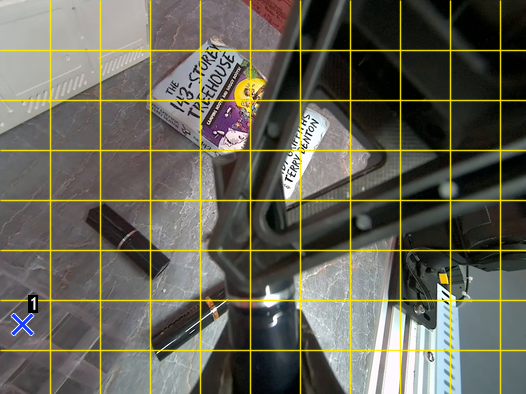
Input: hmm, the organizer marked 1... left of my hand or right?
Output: Left
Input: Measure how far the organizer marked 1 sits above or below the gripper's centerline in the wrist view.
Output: Down 5.9 cm
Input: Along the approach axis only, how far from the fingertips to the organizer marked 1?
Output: 3.9 cm
